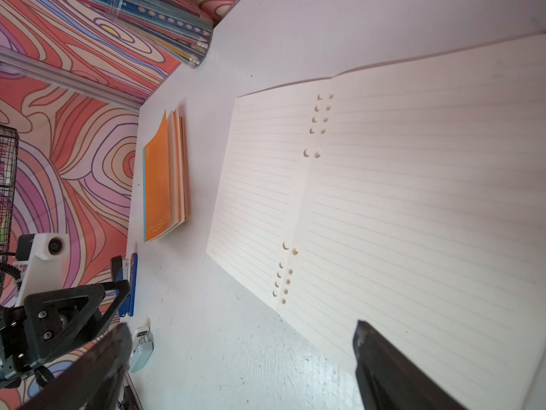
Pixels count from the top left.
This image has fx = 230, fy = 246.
Prompt: sideways offset the notebook located at (167, 205) vs gripper
Report lengths in centimeters. Just the number. Count left as positive.
Response: 14.7

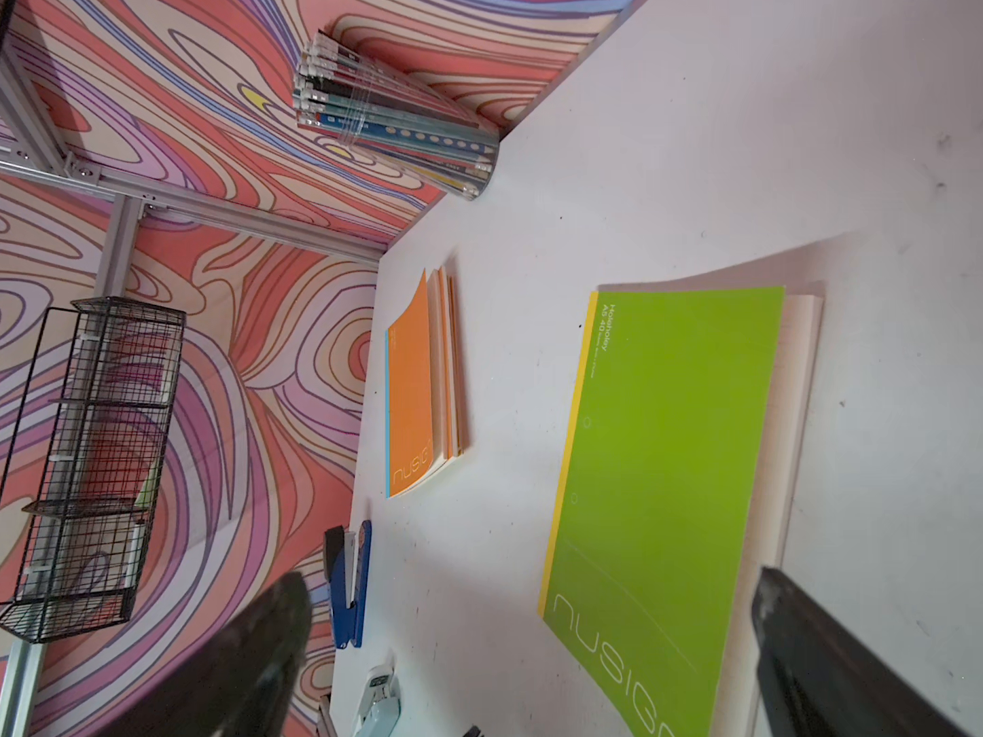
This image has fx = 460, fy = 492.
Prompt: sideways offset the yellow strip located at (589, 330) vs gripper
Report lengths in centimeters. Just the number. Count left as positive.
Response: -3.4

